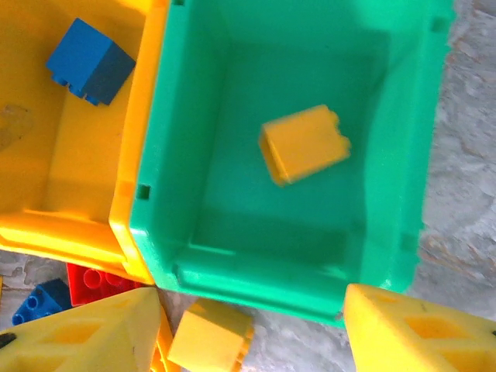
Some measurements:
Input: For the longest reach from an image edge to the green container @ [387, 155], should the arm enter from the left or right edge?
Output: left
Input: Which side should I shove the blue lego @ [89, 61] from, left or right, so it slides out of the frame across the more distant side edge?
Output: left
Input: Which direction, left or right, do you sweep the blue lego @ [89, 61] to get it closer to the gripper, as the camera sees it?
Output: right
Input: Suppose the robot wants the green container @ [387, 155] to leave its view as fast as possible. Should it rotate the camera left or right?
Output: left
